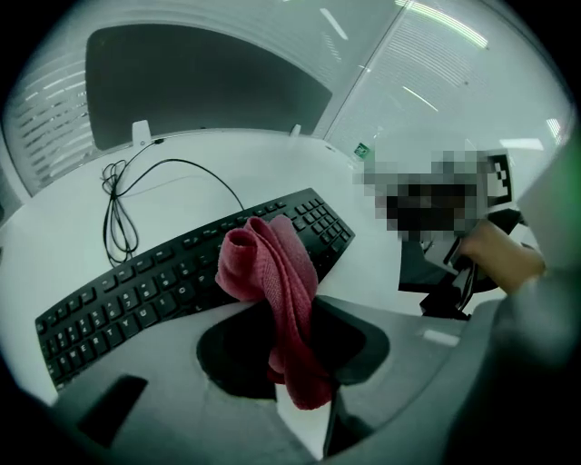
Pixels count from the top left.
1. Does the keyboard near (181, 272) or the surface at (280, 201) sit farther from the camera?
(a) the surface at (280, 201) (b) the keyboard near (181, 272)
(a) the surface at (280, 201)
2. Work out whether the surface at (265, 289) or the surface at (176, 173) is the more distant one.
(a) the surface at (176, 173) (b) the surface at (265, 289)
(a) the surface at (176, 173)
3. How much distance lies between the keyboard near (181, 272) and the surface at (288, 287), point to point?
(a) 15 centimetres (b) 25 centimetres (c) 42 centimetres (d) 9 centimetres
(d) 9 centimetres
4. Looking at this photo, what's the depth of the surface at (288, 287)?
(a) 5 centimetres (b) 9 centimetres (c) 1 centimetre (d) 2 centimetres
(b) 9 centimetres
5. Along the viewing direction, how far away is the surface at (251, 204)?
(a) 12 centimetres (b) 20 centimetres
(b) 20 centimetres
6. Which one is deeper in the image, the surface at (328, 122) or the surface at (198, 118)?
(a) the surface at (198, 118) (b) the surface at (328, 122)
(b) the surface at (328, 122)
